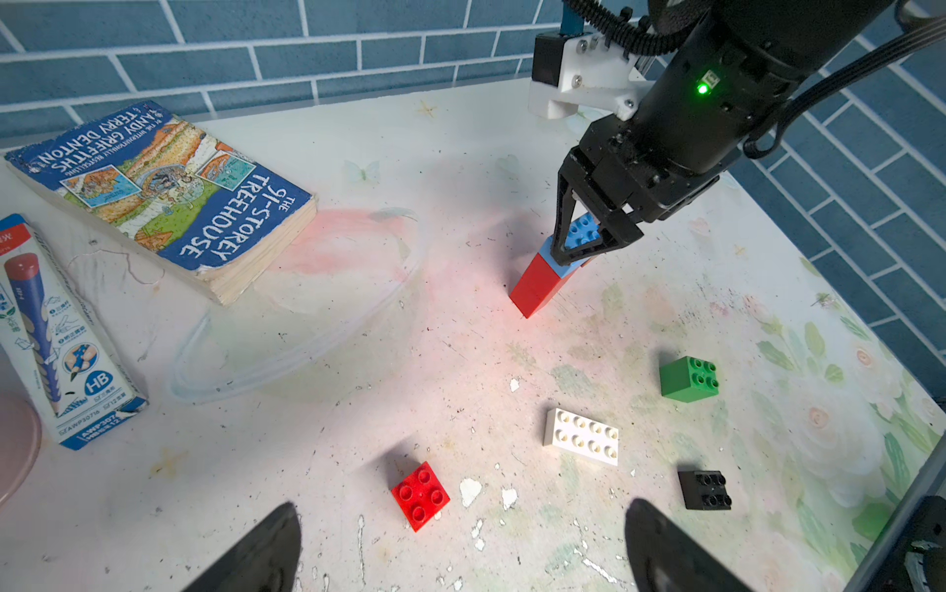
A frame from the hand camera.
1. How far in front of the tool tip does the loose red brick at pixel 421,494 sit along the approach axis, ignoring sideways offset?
9.6 centimeters
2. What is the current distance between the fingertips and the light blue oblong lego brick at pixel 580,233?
21.1 centimeters
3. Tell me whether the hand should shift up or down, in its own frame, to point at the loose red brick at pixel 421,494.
down
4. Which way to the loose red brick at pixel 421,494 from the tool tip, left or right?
left
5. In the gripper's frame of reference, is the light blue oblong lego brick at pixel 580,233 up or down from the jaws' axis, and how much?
2.7 centimeters up
